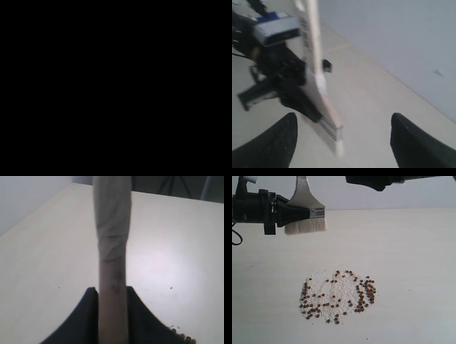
Question: How far away does point x=155, y=253 sit from the point where this was shot in cm? Round it. Tell me briefly.
Answer: Measured from the camera, point x=155, y=253 is 55cm away.

Question: Say the depth of point x=25, y=255. (in cm) Round it. Tell me briefly.
Answer: Point x=25, y=255 sits 53cm from the camera.

Question: Range to point x=3, y=217 in cm? Round it. Tell me briefly.
Answer: The photo places point x=3, y=217 at a depth of 58cm.

Question: For the log: distance between the brush handle at x=112, y=259 and point x=3, y=217 in cm? Round it. Use a full sentence.
Answer: Going straight from the brush handle at x=112, y=259 to point x=3, y=217 covers 59cm.

Question: What's the camera depth reading for point x=38, y=259 in cm? Round it. Tell me briefly.
Answer: Point x=38, y=259 appears at a camera distance of 53cm.

Question: Camera distance of point x=0, y=226 in cm? Round it. Use a full sentence.
Answer: Relative to the camera, point x=0, y=226 sits at a depth of 58cm.

Question: Depth ordering question: the brush handle at x=112, y=259 in front of point x=34, y=250 relative to the camera? (Y/N)
Answer: Y

Question: Estimate depth: point x=30, y=257. (in cm) Round it. Use a full sentence.
Answer: Seen from the camera, point x=30, y=257 lies at a depth of 53cm.

